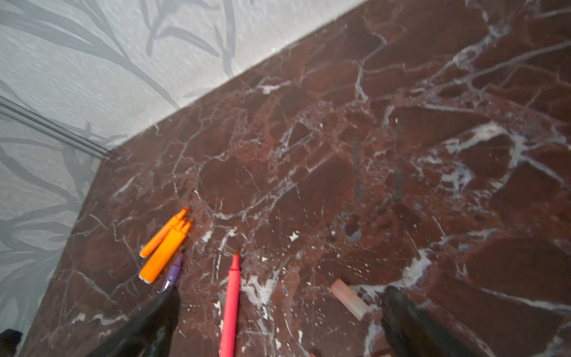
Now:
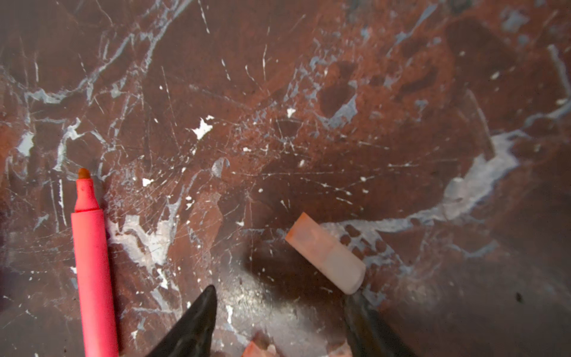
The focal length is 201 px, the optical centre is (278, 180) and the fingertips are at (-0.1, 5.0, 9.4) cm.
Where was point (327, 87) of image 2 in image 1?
[348, 224]
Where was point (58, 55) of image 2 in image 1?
[232, 199]
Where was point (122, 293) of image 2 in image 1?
[240, 321]
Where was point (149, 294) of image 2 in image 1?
[256, 322]
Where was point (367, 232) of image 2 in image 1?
[370, 291]
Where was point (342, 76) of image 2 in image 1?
[354, 220]
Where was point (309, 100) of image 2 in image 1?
[341, 228]
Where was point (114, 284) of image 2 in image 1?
[237, 315]
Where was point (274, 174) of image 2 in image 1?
[325, 259]
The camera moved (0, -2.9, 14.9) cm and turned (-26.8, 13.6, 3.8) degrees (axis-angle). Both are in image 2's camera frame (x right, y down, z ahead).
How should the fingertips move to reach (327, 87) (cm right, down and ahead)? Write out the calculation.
In image 1: (348, 224)
Lens distortion: small, but non-square pixels can throw off triangulation
Depth by eye ≈ 9.7 cm
Right of the camera ≈ 2.4 cm
Down from the camera ≈ -4.2 cm
Offset = (right, down, depth) - fingertips = (2.4, -4.2, 9.7) - (-0.1, 5.0, 9.4) = (2.5, -9.2, 0.3) cm
Is that point where the fingertips would close? no
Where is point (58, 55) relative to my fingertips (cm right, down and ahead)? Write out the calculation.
In image 1: (232, 199)
Lens distortion: small
With the camera's turn undone = (232, 199) rotated by (26.8, -13.6, -3.8) degrees = (170, 103)
Disparity in x = 170 - 58 = 112 px
Pixels from centre = 170 - 278 = -108 px
Depth = (focal length * move right - pixels from centre * move ahead) / disparity = (201 * 0 - (-108) * 14.9) / 112 = (0 - (-1609.2)) / 112 = 1609.2 / 112 = 14.4 cm
Right of the camera ≈ -15.7 cm
Down from the camera ≈ -8.4 cm
Offset = (right, down, depth) - fingertips = (-15.7, -8.4, 14.4) - (-0.1, 5.0, 9.4) = (-15.6, -13.4, 5.0) cm
Is that point where the fingertips would close? no
